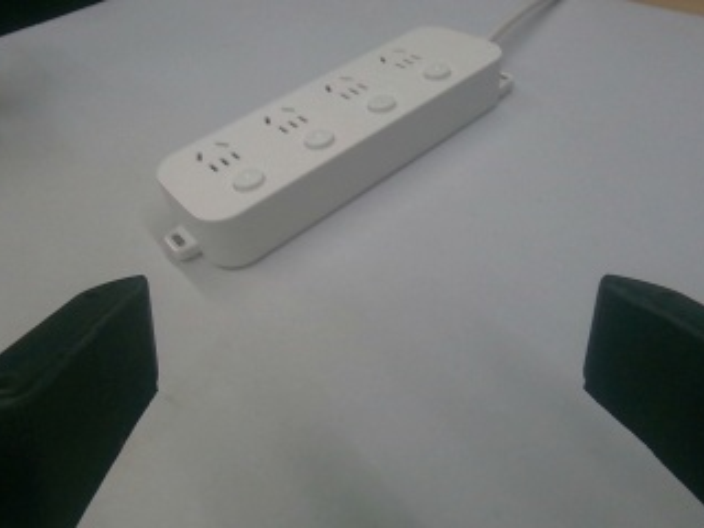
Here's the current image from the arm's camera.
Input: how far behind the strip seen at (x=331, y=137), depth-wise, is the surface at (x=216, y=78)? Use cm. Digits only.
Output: 12.7
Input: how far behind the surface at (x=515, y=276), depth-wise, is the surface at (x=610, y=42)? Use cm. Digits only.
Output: 12.6
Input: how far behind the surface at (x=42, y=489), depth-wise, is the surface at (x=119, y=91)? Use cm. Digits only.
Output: 30.3
